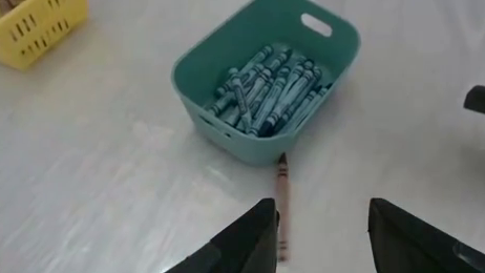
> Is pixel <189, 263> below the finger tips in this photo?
Yes.
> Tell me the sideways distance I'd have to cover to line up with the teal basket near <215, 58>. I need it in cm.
Best guess: 7.7 cm left.
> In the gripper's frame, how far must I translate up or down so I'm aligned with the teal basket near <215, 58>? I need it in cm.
The gripper should go 3.5 cm up.
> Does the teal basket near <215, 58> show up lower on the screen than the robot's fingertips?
No.
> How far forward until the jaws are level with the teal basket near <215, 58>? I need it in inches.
About 8.2 in.
